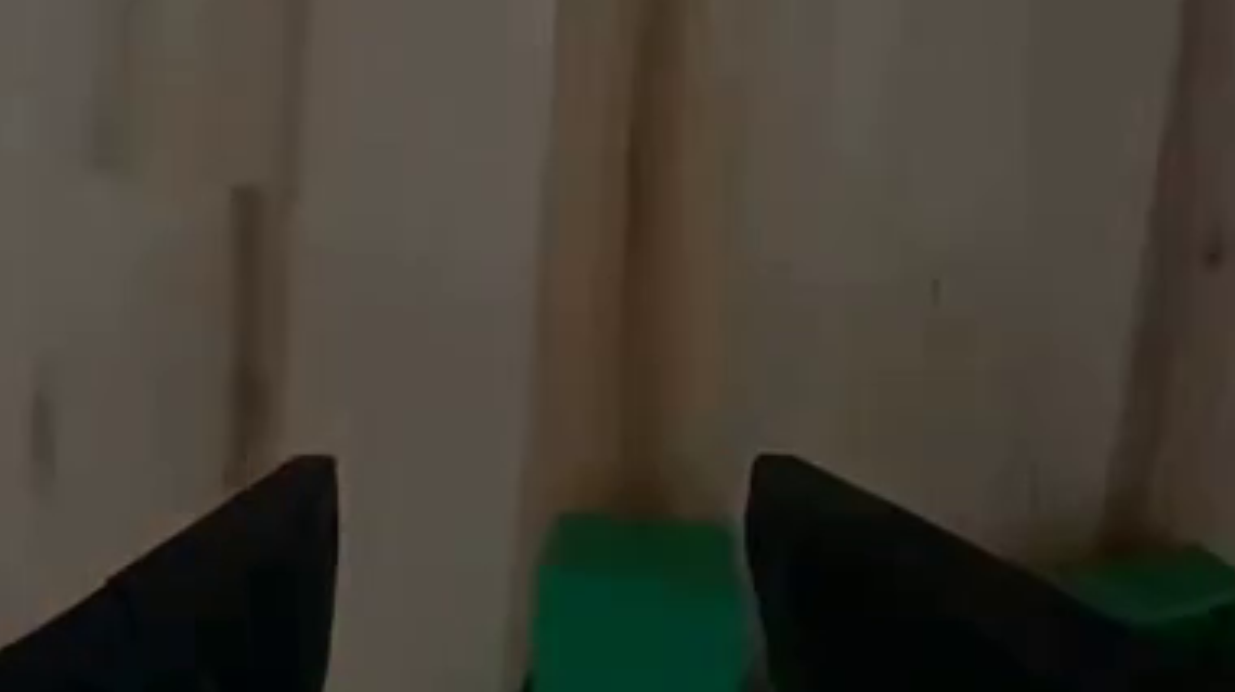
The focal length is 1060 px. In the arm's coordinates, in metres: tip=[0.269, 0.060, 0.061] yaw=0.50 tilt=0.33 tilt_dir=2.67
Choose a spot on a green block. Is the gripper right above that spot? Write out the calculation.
Green block: at (638, 599)
Where the gripper would land: (601, 413)
Error right in the picture ≈ 0.007 m
Error up in the picture ≈ -0.022 m
Picture right, in the arm's axes = (cos(yaw), sin(yaw)) = (cos(0.50), sin(0.50)) = (0.878, 0.479)
Picture up, in the arm's axes = (-sin(yaw), cos(yaw)) = (-0.479, 0.878)
Move = error right · picture right + error up · picture up = 0.007 · (0.878, 0.479) + (-0.022) · (-0.479, 0.878) = (0.017, -0.016) m
Target = tip + move = (0.269, 0.060) + (0.017, -0.016) = (0.286, 0.044) m
Distance to move = √(0.017² + (-0.016)²) = 0.023 m
Lined up (within 0.02 m)? 0.023 ≥ 0.02, so no
